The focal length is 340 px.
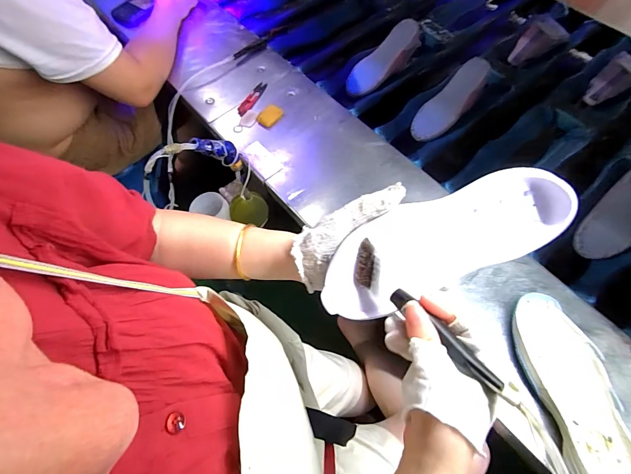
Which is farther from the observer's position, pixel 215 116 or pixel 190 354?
pixel 215 116

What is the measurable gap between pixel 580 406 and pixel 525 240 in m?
0.308

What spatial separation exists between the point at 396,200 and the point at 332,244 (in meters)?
0.070

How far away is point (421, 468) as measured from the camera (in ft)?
0.768

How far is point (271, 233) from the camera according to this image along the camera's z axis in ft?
1.204

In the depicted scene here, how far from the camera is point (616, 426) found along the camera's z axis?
0.437 meters

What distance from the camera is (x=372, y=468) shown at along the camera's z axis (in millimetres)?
458

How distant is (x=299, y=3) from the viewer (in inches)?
40.29

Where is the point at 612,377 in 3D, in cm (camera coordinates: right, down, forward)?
(42.0, 19.8, 48.5)

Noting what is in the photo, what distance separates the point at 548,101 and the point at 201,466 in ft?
3.031

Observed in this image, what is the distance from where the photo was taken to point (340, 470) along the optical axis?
1.496 feet

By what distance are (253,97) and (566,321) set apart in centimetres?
70.0

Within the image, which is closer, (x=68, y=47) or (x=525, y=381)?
(x=525, y=381)

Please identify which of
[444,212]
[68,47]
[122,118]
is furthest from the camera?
[122,118]

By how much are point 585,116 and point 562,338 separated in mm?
581

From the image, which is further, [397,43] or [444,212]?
[397,43]

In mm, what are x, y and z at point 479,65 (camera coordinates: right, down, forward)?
(355, -371, 743)

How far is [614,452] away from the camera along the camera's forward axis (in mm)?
425

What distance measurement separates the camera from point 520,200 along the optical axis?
30.9 cm

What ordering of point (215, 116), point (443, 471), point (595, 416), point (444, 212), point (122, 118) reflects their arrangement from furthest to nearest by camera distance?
1. point (122, 118)
2. point (215, 116)
3. point (595, 416)
4. point (444, 212)
5. point (443, 471)

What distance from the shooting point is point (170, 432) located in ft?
0.701

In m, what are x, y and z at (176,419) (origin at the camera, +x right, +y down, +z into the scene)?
(-0.089, 0.117, 0.220)

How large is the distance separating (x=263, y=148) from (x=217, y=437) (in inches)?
21.68
